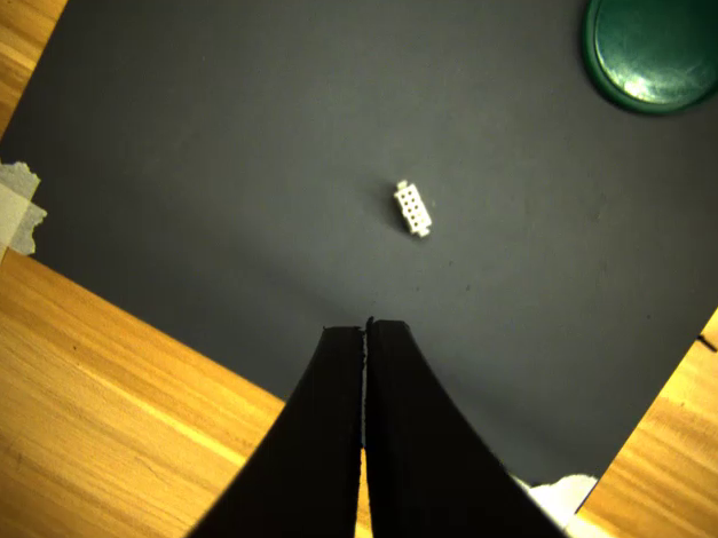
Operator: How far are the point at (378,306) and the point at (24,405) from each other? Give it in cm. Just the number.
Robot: 18
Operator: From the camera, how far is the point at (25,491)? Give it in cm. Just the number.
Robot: 35
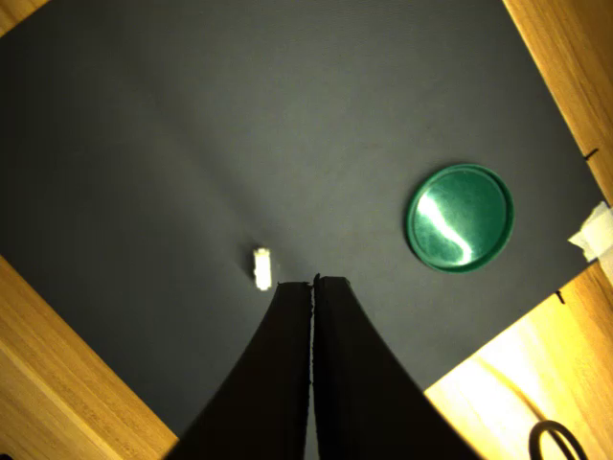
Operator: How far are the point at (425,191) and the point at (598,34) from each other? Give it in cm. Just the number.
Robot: 15
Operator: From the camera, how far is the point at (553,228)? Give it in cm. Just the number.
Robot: 40
